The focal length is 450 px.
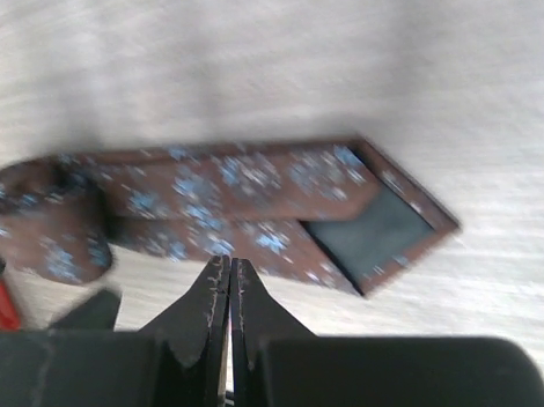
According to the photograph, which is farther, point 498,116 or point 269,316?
point 498,116

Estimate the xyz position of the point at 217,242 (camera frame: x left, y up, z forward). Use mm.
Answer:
(32, -22, 258)

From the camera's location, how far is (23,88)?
280 millimetres

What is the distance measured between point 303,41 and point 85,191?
0.150 m

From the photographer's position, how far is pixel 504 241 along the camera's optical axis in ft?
0.628

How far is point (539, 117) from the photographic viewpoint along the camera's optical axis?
0.548 feet

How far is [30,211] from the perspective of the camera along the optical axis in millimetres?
240

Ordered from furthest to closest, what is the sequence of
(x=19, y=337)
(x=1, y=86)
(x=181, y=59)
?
(x=1, y=86), (x=181, y=59), (x=19, y=337)

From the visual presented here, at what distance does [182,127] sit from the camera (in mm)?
238

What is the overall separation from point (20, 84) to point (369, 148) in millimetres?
226

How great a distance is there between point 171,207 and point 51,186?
7.2cm

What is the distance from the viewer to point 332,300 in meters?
0.245

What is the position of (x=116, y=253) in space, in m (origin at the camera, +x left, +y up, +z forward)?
(0.110, -0.035, 0.312)

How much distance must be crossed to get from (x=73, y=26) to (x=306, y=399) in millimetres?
261

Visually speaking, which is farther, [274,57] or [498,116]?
[274,57]

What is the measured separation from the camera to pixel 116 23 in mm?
228

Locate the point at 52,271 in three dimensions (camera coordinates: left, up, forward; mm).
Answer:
(130, -40, 259)

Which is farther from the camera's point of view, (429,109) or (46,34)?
(46,34)

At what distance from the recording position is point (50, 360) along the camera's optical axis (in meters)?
0.032

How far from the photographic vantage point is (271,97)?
0.685 feet

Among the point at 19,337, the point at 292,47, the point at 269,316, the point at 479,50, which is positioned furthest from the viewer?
the point at 292,47

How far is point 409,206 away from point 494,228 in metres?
0.034
